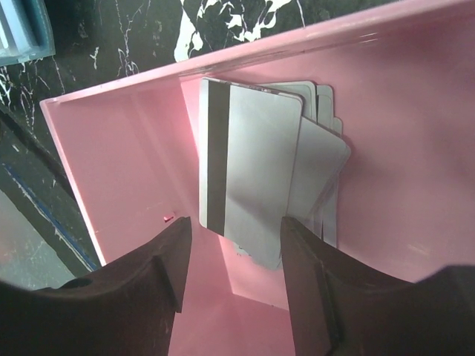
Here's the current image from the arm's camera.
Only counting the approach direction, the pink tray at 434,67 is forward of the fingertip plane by 1.9 cm.
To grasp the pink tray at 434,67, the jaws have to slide right.
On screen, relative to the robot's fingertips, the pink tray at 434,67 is higher.
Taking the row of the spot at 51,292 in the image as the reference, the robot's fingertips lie above it.
